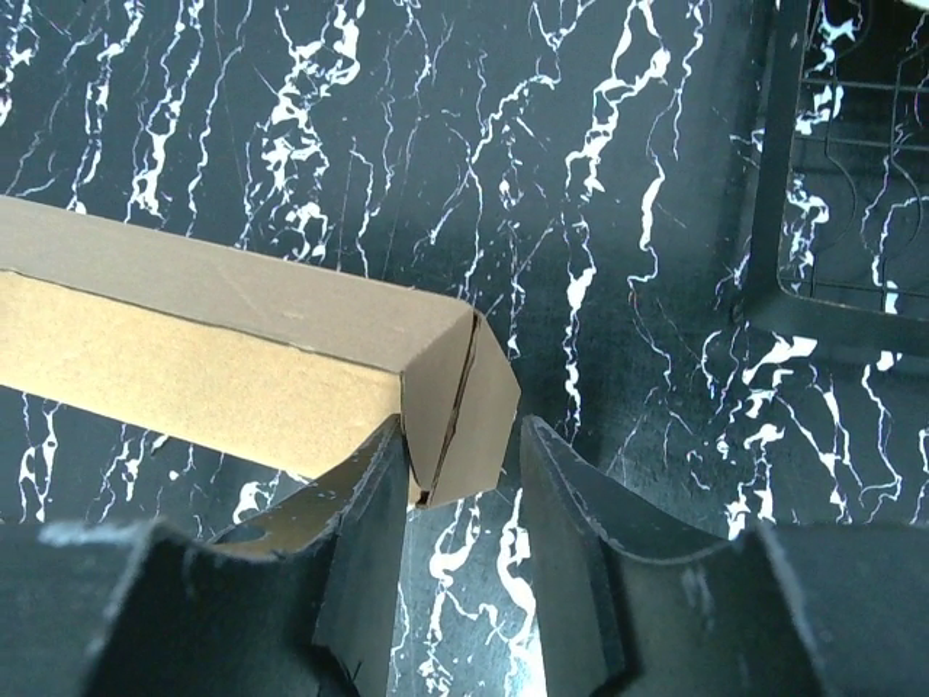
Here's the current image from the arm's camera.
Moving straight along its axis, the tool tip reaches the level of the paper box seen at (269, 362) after 2.4 centimeters.
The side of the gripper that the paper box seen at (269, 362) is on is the left.
